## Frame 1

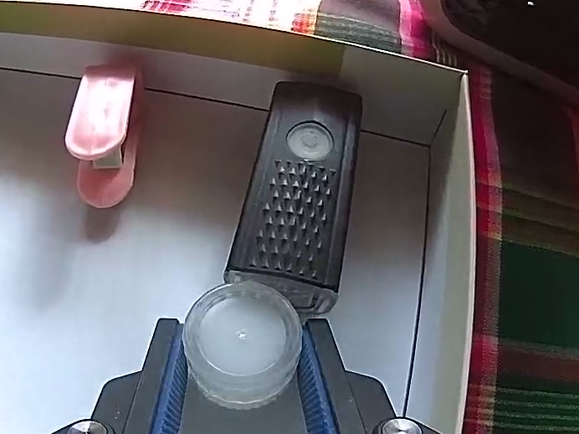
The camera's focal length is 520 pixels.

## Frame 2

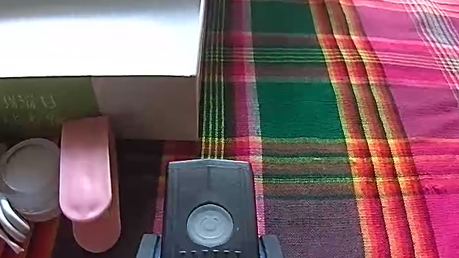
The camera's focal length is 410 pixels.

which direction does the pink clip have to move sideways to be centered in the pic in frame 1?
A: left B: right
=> B
